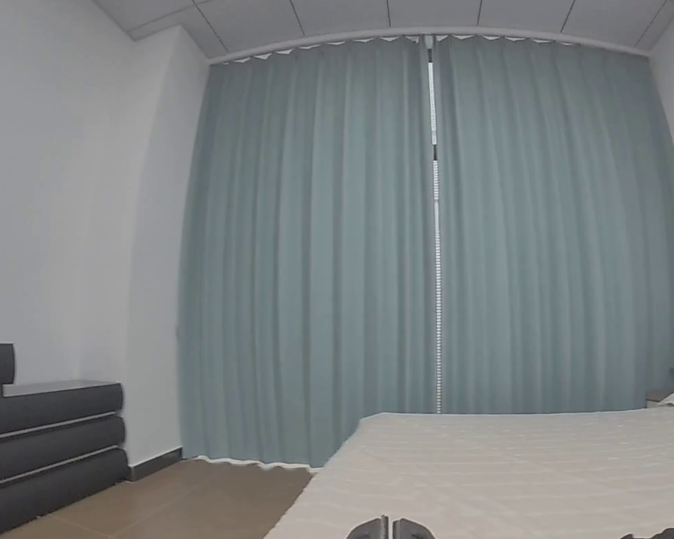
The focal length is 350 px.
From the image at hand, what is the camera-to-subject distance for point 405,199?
2.081 m

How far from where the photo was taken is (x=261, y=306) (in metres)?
2.138

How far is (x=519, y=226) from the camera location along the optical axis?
74.95 inches

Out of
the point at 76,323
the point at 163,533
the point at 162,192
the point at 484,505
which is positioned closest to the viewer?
the point at 484,505

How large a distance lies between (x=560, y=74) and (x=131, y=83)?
285.9 cm

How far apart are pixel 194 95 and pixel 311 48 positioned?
89.5cm

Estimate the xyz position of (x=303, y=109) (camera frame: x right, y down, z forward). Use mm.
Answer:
(-236, -1079, 2379)

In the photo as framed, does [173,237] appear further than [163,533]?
Yes

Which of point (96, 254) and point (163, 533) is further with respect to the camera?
point (96, 254)

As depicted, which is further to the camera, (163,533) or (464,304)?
(464,304)

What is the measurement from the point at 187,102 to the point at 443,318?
2269 mm

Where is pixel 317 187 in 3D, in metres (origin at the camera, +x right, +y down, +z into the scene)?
(-0.123, -0.504, 2.220)

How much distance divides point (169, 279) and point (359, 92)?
170.9cm

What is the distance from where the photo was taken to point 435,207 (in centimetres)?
203.2

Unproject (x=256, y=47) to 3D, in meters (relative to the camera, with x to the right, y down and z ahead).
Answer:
(-0.633, -1.700, 2.571)

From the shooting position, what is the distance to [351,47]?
243.1cm

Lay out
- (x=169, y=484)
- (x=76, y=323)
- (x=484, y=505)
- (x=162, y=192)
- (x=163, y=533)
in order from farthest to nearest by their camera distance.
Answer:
(x=162, y=192)
(x=76, y=323)
(x=169, y=484)
(x=163, y=533)
(x=484, y=505)

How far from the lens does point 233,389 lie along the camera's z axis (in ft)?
6.791

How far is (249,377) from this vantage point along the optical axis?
206.2cm

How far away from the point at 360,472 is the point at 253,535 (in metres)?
0.742

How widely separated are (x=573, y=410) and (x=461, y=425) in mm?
890

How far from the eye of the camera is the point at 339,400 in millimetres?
1914

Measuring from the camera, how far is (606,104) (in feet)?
6.414
